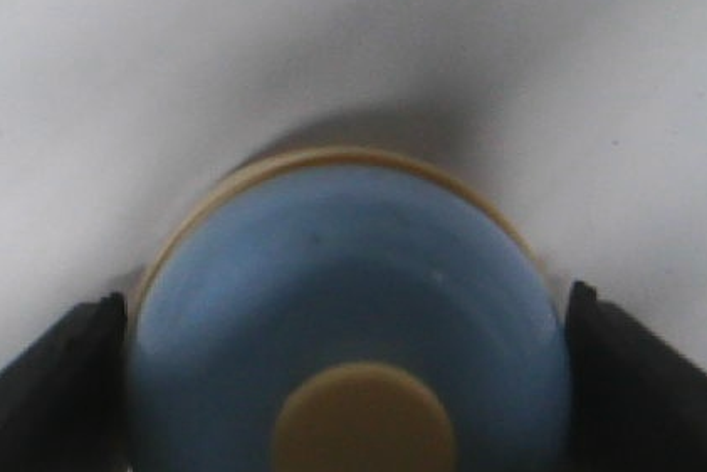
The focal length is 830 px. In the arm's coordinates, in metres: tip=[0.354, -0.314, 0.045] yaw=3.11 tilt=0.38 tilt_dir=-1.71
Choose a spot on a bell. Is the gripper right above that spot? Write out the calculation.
Bell: pixel (309, 289)
Spot straight below the gripper: (340, 408)
Gap right in the picture ≈ -0.006 m
Gap up in the picture ≈ 0.020 m
Picture right, in the arm's axes = (cos(yaw), sin(yaw)) = (cos(3.11), sin(3.11)) = (-1.000, 0.032)
Picture up, in the arm's axes = (-sin(yaw), cos(yaw)) = (-0.032, -1.000)
Move = gap right × picture right + gap up × picture up = -0.006 × (-1.000, 0.032) + 0.020 × (-0.032, -1.000) = (0.005, -0.020) m
Goal = tip + move = (0.354, -0.314) + (0.005, -0.020) = (0.359, -0.334) m
Distance to move = √(0.005² + (-0.020)²) = 0.021 m
Lined up (within 0.02 m)? 0.021 ≥ 0.02, so no
